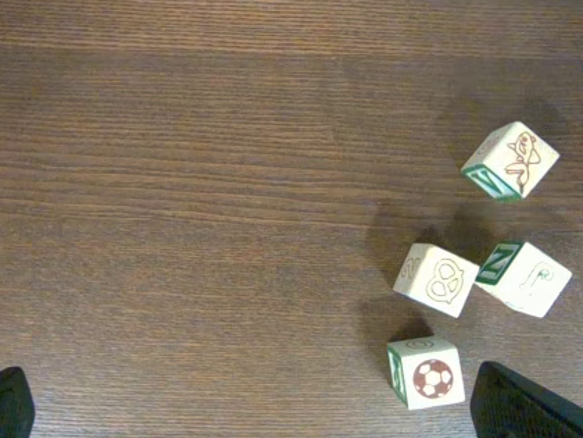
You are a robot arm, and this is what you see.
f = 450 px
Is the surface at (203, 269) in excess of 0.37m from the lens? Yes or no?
no
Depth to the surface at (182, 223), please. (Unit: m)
0.270
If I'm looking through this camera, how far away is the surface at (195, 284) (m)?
0.268
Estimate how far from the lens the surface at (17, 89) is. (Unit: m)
0.268
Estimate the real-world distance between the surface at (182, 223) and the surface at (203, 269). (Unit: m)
0.031
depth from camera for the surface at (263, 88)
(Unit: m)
0.277
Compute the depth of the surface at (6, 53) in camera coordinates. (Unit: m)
0.269
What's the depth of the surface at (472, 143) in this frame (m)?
0.283
